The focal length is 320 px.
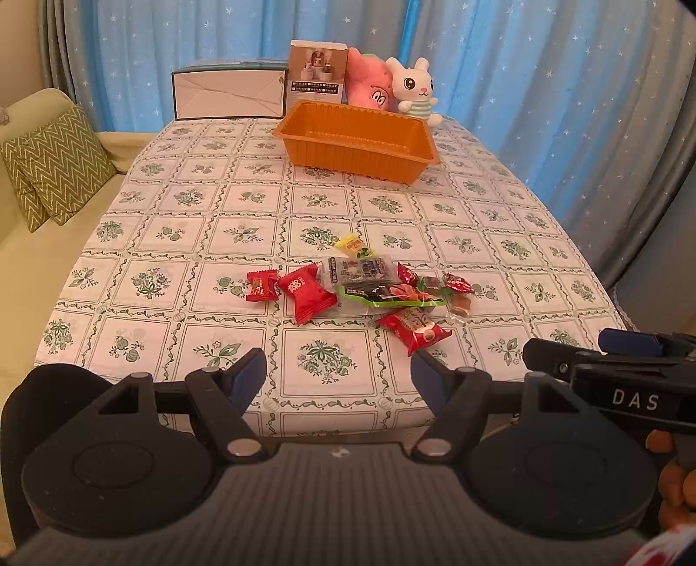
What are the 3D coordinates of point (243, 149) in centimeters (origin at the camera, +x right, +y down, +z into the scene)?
(-18.3, -23.9, 56.7)

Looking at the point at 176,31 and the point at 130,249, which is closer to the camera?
the point at 130,249

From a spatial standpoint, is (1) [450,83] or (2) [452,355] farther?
(1) [450,83]

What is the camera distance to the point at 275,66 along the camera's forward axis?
2.019 ft

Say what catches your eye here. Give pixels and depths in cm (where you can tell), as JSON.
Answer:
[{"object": "empty orange tray", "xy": [357, 142]}, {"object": "green-edged packet", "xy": [392, 296], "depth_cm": 31.5}, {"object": "pink plush", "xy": [368, 87], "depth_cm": 69.3}, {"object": "zigzag cushion", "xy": [55, 168]}, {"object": "white box", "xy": [229, 94], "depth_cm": 64.0}, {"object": "white bunny plush", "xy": [413, 89], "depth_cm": 66.9}]

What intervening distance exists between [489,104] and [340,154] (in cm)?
73.8

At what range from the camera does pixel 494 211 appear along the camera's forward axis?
0.528 metres

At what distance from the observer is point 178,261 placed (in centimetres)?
36.1

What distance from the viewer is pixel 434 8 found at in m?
0.659

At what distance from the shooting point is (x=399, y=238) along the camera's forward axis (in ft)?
1.433

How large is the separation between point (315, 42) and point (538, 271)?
2.247ft

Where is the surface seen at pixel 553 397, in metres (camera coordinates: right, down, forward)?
(0.062, 0.035, 0.074)

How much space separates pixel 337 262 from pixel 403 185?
0.253 meters

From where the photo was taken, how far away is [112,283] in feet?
1.053

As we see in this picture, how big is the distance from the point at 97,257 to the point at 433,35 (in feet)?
3.190

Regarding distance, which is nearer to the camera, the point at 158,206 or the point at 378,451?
the point at 378,451

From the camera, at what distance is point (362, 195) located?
50.3cm

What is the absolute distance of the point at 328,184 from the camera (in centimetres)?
51.3
